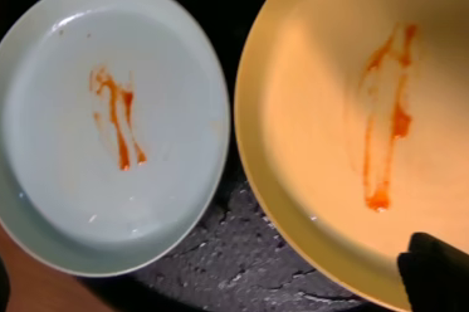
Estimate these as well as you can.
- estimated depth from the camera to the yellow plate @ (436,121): 18.8 cm
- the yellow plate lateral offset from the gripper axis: Right 11.2 cm
